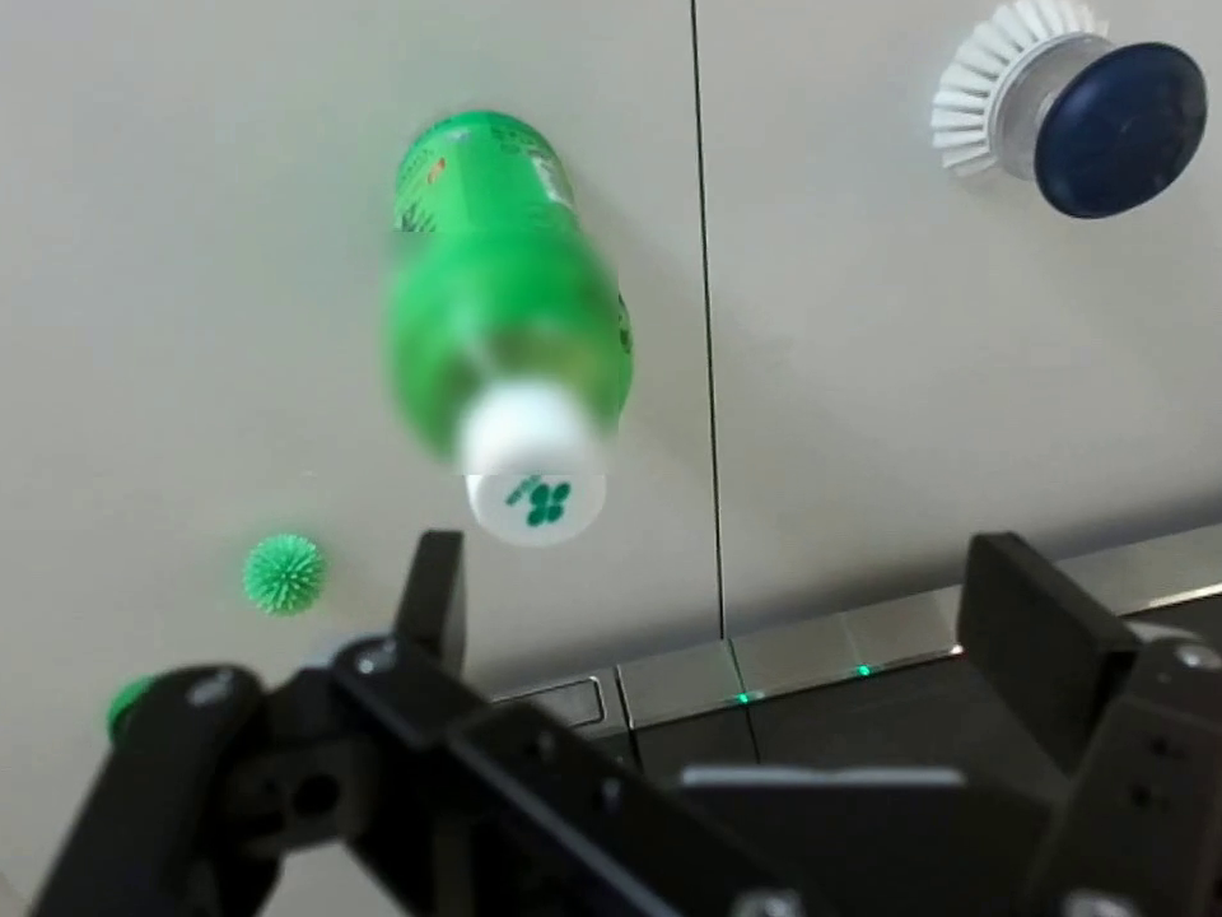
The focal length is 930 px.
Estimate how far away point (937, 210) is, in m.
0.396
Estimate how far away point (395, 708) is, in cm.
10.5
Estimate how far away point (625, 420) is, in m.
0.435
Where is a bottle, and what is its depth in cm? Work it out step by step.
Location: (509, 329)
Endpoints: (388, 328), (629, 328)
Apparent size = 629 - 388 = 241 px
Real size ≈ 6.1 cm
Depth = focal length * real size / apparent size = 930 * 6.1 / 241 = 23.5 cm
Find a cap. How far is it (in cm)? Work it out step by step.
Location: (526, 437)
Endpoints: (515, 381), (550, 544)
Apparent size = sqrt((550 - 515)^2 + (544 - 381)^2) = 167 px
Real size ≈ 3.7 cm
Depth = focal length * real size / apparent size = 930 * 3.7 / 167 = 20.6 cm
